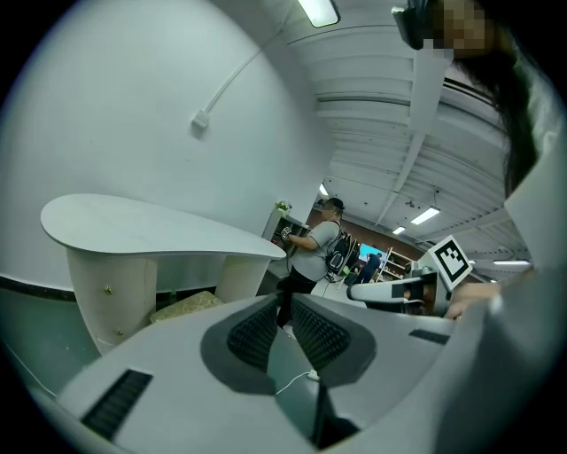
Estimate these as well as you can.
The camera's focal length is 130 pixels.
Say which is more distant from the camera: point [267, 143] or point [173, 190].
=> The more distant is point [267, 143].
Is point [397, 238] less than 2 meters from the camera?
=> Nope.
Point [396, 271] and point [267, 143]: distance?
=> The distance is about 6.26 meters.
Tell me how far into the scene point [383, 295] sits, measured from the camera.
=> Estimated at 0.13 meters.
